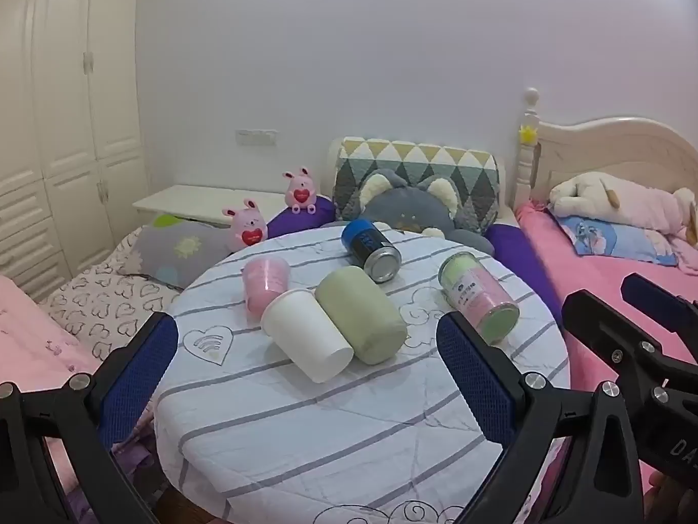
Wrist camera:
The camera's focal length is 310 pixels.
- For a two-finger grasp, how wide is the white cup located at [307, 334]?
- 5.8 centimeters
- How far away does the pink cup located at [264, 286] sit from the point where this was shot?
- 38.0 centimeters
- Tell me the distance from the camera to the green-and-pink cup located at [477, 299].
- 32.7 centimeters
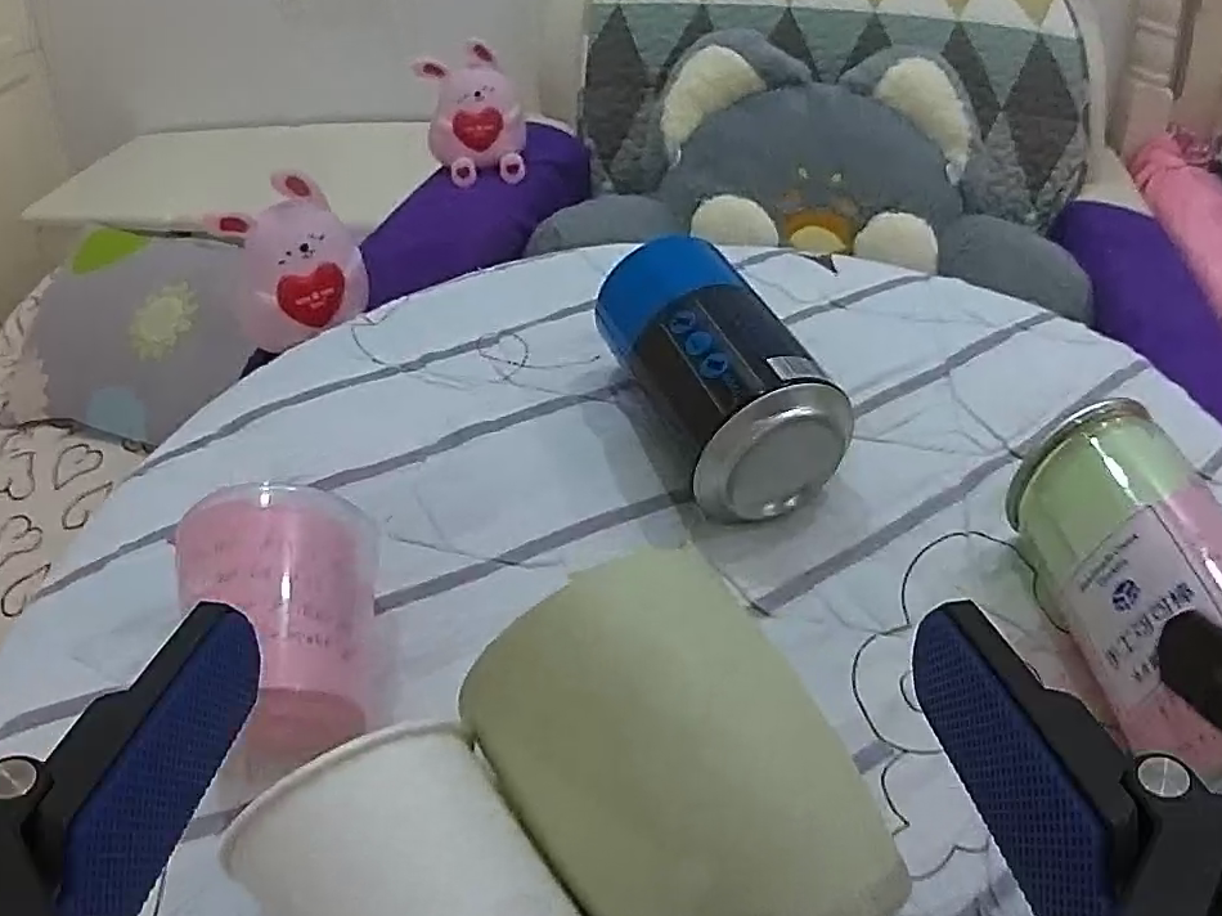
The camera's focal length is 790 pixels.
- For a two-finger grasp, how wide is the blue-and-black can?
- 5.7 centimeters
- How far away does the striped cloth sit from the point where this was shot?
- 34.2 centimeters
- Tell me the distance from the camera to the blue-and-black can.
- 26.5 centimeters
